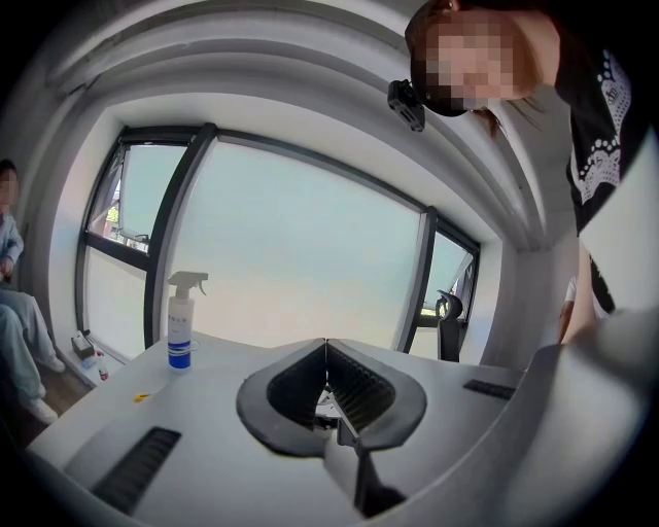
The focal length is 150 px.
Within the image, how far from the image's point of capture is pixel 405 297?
104.5 cm

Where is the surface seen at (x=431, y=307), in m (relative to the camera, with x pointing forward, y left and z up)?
(1.179, -0.906, -0.375)

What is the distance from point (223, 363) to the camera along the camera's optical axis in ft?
1.103

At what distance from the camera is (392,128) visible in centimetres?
59.6

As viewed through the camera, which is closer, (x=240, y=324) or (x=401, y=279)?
(x=240, y=324)

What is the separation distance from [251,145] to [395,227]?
1051 mm

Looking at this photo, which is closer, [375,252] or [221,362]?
[221,362]

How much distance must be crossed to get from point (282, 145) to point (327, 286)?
85.2 centimetres

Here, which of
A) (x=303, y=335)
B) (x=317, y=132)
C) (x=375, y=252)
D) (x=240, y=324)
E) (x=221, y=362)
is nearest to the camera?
(x=221, y=362)

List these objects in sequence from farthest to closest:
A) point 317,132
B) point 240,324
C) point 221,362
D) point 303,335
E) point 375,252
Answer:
1. point 375,252
2. point 303,335
3. point 240,324
4. point 317,132
5. point 221,362

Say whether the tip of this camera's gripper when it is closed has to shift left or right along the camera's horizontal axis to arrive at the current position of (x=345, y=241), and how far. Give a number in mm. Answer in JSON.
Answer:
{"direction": "right", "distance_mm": 95}

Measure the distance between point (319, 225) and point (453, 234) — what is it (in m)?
1.117

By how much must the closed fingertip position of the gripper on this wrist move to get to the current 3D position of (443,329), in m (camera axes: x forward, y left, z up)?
(0.457, -0.506, -0.239)

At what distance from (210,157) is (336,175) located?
77.3 centimetres

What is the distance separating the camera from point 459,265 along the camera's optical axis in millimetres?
1261

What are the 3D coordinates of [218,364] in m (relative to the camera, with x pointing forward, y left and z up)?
(0.324, 0.296, -0.273)

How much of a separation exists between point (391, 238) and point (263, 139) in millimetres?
1001

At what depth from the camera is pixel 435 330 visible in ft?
3.661

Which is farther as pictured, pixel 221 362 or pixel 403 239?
pixel 403 239

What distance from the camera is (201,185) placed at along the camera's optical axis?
674 mm

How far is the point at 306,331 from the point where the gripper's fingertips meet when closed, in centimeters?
84.3

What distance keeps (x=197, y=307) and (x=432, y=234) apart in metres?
1.585

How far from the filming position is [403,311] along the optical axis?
3.417 feet

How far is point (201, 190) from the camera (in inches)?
26.63

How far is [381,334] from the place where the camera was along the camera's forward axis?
1.008 m

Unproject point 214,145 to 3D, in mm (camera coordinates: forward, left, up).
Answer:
(665, 679, 714)

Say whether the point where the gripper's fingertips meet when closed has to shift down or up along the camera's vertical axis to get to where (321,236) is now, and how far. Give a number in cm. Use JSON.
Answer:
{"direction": "up", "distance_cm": 21.5}
